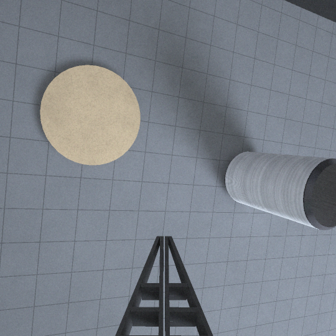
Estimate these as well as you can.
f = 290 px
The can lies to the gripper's right.
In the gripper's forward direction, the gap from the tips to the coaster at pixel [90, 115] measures 16.1 cm.
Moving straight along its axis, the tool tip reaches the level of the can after 10.4 cm.
